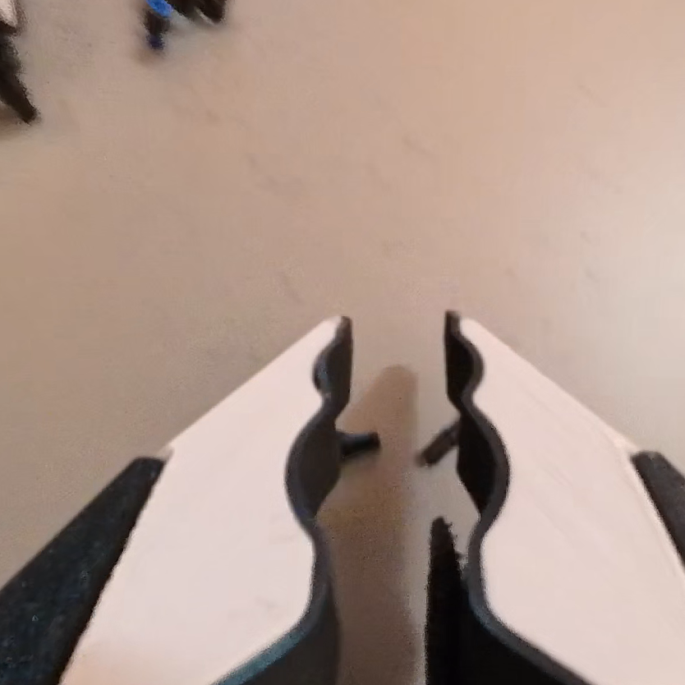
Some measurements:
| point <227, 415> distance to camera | 0.104 m. |
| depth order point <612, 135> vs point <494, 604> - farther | Point <612, 135>. |
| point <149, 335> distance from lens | 0.183 m. |
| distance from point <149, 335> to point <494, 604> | 0.135 m. |
